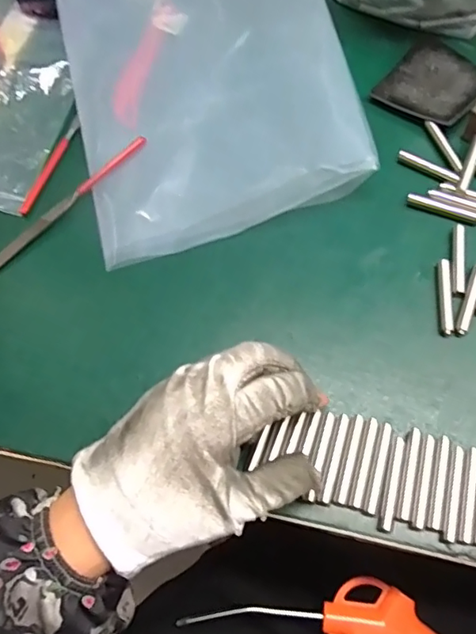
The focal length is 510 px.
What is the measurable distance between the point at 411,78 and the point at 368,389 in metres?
0.241

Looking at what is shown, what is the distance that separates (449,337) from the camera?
294 millimetres

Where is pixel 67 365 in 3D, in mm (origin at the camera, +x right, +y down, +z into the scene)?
(-105, 31, 330)

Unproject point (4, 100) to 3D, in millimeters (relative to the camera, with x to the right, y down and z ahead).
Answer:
(-172, -160, 410)

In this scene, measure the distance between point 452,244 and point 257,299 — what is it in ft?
0.416

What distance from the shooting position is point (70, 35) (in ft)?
1.398

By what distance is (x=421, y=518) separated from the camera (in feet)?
0.819

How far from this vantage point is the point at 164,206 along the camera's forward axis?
0.346 m

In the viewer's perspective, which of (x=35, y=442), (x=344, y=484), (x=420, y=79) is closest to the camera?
(x=344, y=484)

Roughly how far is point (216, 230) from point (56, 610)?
0.225m

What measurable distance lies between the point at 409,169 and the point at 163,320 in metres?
0.192

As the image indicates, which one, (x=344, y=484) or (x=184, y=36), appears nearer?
(x=344, y=484)

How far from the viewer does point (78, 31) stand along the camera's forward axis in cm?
42.7

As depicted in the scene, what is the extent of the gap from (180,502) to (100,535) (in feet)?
0.129

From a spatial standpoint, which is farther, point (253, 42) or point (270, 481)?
point (253, 42)

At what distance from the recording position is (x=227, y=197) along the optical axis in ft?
1.093

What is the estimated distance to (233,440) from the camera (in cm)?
23.4

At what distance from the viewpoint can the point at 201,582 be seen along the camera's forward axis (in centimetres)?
46.4

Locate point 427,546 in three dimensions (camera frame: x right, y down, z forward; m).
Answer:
(0.096, 0.117, 0.249)

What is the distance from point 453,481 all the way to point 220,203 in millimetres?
215

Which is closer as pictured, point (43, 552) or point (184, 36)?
point (43, 552)

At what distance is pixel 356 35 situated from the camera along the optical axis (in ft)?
1.316

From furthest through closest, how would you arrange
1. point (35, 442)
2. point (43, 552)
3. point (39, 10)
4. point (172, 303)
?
point (39, 10), point (172, 303), point (35, 442), point (43, 552)
